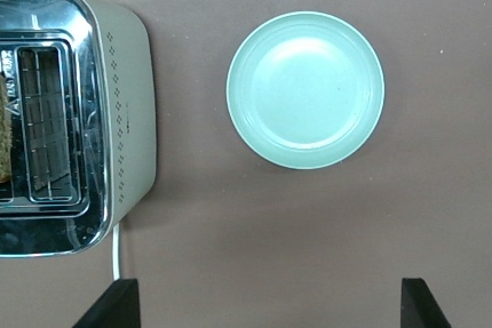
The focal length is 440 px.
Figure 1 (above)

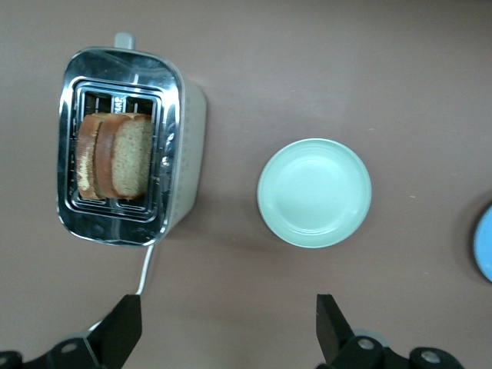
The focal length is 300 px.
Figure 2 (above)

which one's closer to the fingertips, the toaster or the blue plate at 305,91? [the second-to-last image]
toaster
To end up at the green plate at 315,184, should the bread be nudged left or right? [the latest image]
right
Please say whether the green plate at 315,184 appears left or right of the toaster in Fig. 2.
right
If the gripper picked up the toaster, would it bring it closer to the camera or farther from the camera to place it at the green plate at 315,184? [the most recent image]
farther
